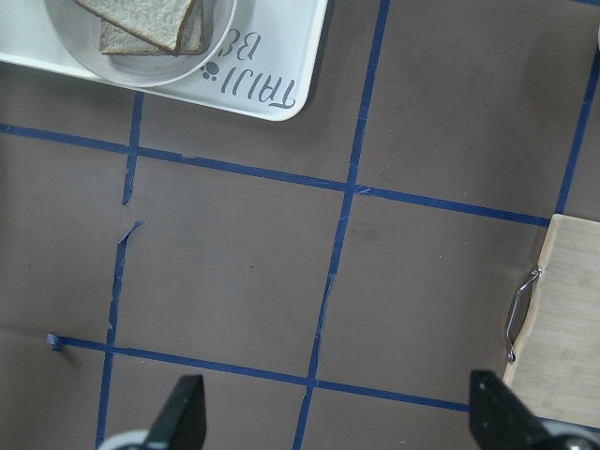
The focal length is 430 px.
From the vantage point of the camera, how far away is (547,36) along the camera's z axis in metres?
0.457

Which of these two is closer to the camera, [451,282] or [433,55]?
[433,55]

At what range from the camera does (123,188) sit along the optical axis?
0.485 meters

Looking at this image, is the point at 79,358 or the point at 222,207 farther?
the point at 79,358

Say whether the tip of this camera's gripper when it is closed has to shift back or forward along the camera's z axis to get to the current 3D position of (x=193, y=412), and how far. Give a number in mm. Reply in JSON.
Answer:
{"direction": "back", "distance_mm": 29}

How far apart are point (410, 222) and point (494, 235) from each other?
0.319 ft

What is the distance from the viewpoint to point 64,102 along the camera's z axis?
474mm

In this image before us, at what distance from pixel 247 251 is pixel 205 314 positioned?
91 mm

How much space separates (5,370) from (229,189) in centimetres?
35.9

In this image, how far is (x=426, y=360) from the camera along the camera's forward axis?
519 mm

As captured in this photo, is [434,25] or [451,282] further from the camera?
[451,282]

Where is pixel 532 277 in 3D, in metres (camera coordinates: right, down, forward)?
(0.259, 0.063, 0.496)

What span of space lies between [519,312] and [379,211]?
0.669 ft

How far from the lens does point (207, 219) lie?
0.490 meters

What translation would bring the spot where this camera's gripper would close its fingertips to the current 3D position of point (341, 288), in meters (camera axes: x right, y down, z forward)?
(0.031, 0.017, 0.346)

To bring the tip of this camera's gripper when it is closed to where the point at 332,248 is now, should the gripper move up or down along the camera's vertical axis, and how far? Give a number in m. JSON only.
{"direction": "up", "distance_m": 0.029}

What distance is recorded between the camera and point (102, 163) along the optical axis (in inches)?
18.96

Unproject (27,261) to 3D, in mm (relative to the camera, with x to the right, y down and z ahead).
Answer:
(-322, 45, 500)

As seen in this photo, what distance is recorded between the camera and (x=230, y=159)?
0.481m

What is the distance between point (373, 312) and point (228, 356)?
0.181m

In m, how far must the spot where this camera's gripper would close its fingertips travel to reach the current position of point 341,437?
0.432

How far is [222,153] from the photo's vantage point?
0.480 metres

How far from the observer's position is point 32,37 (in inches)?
18.26

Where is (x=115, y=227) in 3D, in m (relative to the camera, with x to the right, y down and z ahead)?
(-0.215, 0.006, 0.491)

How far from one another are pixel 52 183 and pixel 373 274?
378 mm
